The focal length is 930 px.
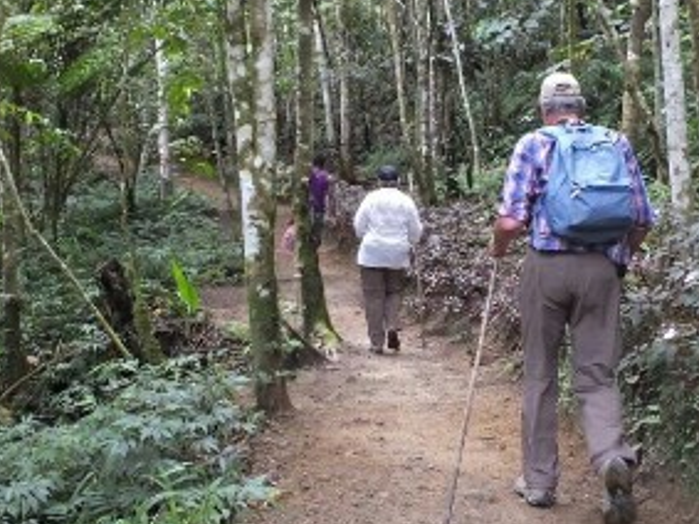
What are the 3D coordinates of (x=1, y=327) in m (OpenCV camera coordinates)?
(-3.71, 0.68, 10.03)

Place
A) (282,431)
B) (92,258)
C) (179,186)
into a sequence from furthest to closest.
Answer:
(179,186) > (92,258) > (282,431)

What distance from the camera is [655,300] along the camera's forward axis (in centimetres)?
611

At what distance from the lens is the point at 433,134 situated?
15438mm

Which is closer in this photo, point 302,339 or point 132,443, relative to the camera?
point 132,443

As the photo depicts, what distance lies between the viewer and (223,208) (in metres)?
22.0

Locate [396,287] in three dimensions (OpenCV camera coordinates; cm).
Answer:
(50, 27, 1005)

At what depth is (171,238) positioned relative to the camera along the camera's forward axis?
58.8 feet

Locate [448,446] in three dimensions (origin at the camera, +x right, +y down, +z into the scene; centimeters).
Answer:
(69, 128, 662)

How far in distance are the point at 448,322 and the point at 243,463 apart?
531 centimetres

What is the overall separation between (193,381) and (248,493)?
1910 millimetres

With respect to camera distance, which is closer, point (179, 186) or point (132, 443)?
point (132, 443)

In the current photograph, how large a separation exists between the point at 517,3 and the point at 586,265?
50.1ft

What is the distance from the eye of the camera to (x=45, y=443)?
577 centimetres

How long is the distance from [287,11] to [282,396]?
14.2 meters

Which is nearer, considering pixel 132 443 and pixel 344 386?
pixel 132 443

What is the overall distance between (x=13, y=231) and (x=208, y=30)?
541 centimetres

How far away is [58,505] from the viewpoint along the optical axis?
17.5ft

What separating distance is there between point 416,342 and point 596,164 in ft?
19.8

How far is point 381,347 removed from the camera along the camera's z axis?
32.7ft

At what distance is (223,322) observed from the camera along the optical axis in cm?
1166

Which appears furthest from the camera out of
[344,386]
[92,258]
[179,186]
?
[179,186]

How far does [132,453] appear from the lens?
5.52m
